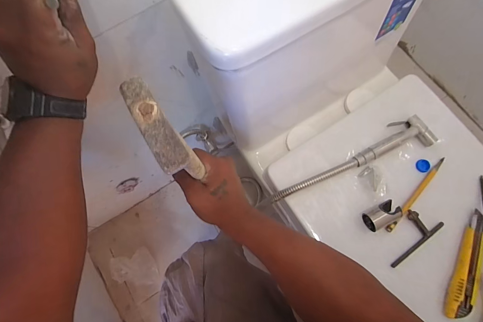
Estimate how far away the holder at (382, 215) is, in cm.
43.0
